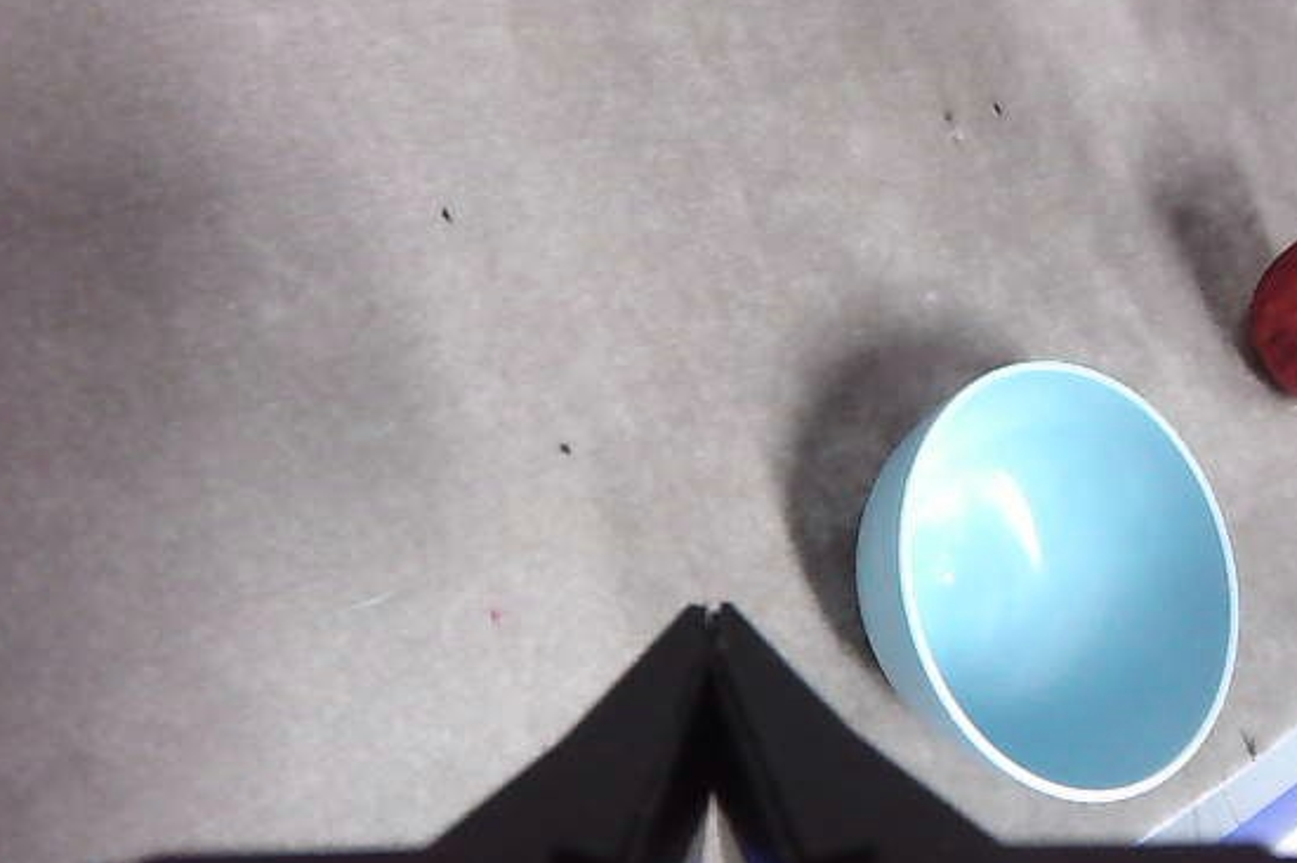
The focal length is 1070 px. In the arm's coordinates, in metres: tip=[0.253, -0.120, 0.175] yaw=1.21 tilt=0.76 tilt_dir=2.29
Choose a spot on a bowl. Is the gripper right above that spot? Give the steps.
Bowl: at (1050, 564)
Where the gripper would land: (446, 718)
Offset right in the image ≈ 0.193 m
Offset up in the image ≈ 0.048 m
Image right, in the arm's axes = (cos(yaw), sin(yaw)) = (cos(1.21), sin(1.21)) = (0.353, 0.936)
Image up, in the arm's axes = (-sin(yaw), cos(yaw)) = (-0.936, 0.353)
Move = offset right · image right + offset up · image up = 0.193 · (0.353, 0.936) + 0.048 · (-0.936, 0.353) = (0.023, 0.198) m
Goal = tip + move = (0.253, -0.120) + (0.023, 0.198) = (0.276, 0.078) m
Length of the move = √(0.023² + 0.198²) = 0.199 m
Lined up (within 0.02 m)? 0.199 ≥ 0.02, so no
